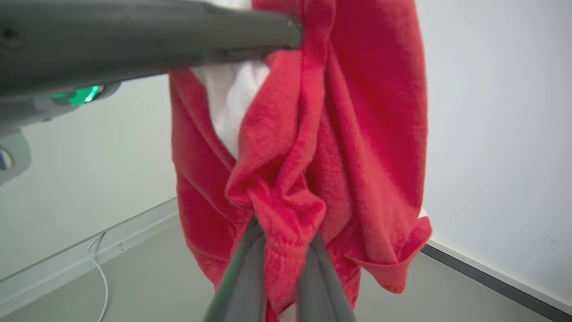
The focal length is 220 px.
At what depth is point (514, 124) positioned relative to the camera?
41.7 cm

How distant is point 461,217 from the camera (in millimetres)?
566

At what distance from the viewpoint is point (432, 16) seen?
445 millimetres

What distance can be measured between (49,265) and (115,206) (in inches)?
8.20

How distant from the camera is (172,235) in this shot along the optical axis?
773mm

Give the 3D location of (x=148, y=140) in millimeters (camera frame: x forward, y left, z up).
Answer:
(662, 417, 116)

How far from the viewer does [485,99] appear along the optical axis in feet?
1.43

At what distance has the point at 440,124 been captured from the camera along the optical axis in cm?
51.9

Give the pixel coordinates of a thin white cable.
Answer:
[101, 272]

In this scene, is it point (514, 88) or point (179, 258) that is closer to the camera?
point (514, 88)

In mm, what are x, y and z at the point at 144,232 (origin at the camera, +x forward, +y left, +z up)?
(718, 467, -182)

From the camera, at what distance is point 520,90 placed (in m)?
0.39

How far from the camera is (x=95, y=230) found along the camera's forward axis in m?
0.62

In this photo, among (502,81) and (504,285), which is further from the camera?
(504,285)

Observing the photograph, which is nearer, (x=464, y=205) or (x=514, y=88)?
(x=514, y=88)

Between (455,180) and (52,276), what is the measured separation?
42.43 inches

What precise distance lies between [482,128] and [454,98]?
91 mm

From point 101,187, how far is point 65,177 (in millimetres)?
84
